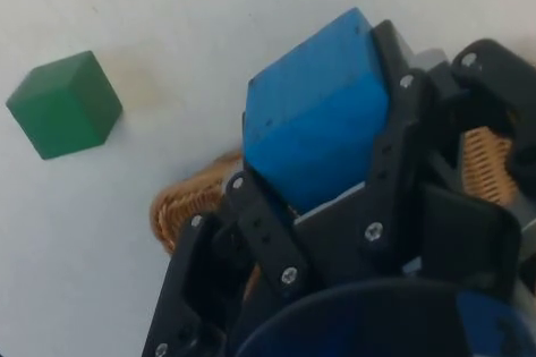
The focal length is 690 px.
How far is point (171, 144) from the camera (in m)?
0.52
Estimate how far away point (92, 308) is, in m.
0.65
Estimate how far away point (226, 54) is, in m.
0.47
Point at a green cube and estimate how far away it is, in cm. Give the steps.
Pixel: (66, 104)
Opposite edges: (23, 131), (110, 82)
Span in pixels = sqrt((110 - 23)^2 + (131 - 82)^2) = 100 px
Physical span: about 6.9 cm
Distance from the camera = focal length * physical span / span in pixels = 690 * 6.9 / 100 = 47.6 cm
